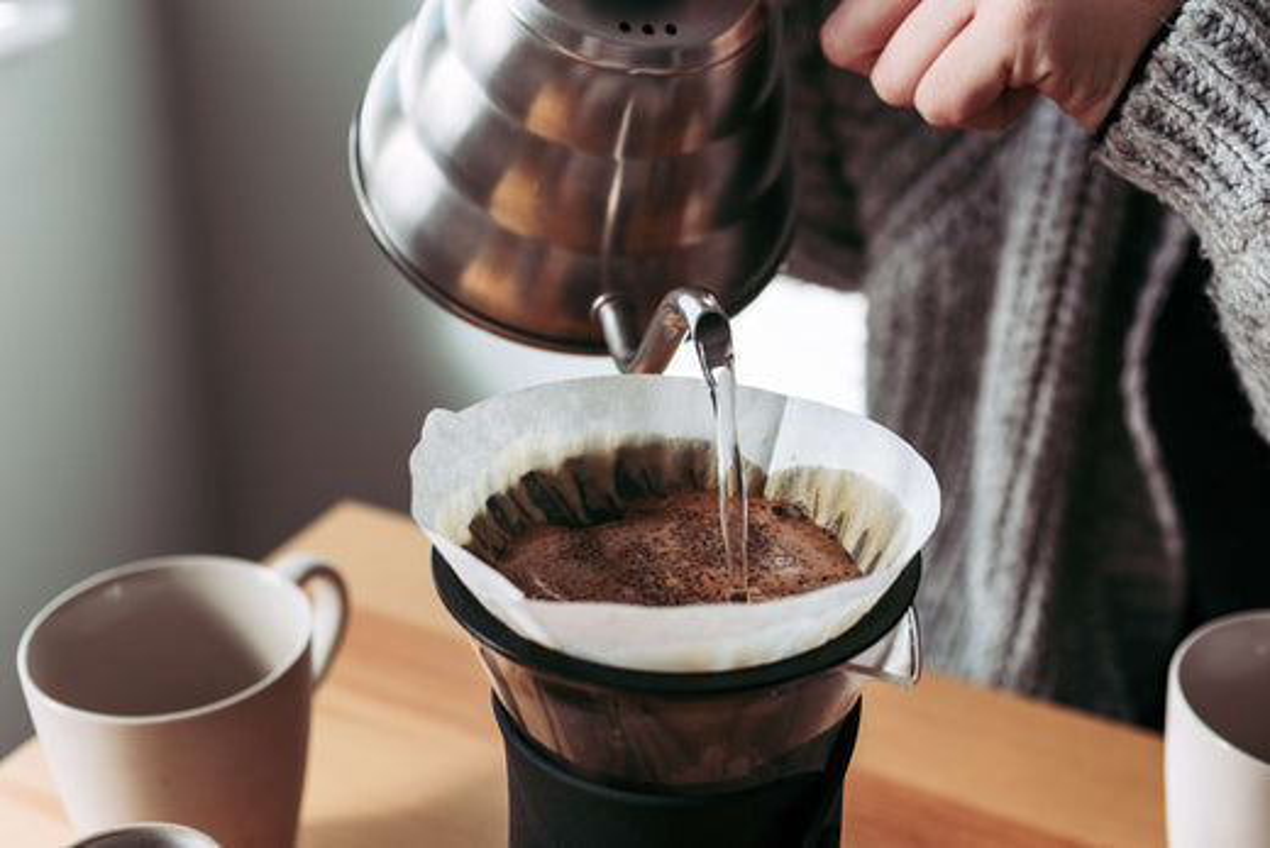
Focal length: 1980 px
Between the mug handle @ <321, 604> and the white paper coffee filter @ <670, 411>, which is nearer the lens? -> The white paper coffee filter.
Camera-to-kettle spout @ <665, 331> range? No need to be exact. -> 516 mm.
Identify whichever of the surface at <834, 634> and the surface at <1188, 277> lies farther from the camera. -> The surface at <1188, 277>.
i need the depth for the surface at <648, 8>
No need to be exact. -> 515 mm.
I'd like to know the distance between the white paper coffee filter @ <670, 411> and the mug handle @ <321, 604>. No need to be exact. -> 171 mm.
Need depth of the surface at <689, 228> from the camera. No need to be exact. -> 546 mm.
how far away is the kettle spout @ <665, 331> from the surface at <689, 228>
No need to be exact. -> 43 mm.
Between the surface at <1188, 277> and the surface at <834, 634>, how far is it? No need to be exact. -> 355 mm.
